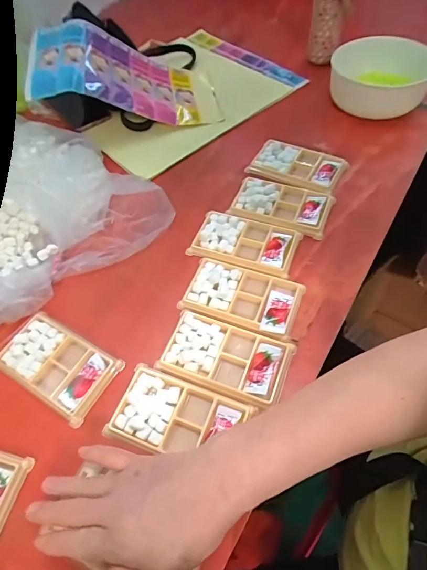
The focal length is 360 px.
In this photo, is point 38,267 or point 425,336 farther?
point 38,267

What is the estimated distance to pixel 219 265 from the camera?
45.6cm

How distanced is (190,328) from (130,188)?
23.4 centimetres

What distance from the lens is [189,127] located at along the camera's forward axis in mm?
631

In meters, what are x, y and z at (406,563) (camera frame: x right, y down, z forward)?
(0.159, 0.230, 0.296)

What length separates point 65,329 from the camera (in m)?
0.426

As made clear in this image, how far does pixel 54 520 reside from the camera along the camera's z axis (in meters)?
0.292

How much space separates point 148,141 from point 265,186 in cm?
25.6

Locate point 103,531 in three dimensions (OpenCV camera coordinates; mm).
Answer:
(-83, 185, 269)

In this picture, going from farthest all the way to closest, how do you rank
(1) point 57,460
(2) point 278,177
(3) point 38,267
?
(2) point 278,177
(3) point 38,267
(1) point 57,460

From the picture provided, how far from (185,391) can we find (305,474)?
150mm

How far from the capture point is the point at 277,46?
93.1 cm

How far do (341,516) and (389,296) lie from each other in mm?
814

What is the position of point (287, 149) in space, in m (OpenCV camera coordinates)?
(0.117, -0.214, 0.567)

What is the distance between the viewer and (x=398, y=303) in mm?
1110

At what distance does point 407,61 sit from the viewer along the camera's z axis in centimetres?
64.8

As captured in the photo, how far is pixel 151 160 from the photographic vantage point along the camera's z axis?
26.75 inches

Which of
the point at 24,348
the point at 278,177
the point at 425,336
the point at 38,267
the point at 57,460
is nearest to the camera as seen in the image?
the point at 425,336

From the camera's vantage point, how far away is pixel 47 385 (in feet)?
1.291

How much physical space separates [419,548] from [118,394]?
30.6cm

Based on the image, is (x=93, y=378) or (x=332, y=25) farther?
(x=332, y=25)

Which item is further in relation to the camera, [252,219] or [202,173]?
[202,173]

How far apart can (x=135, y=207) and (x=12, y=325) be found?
0.223 m
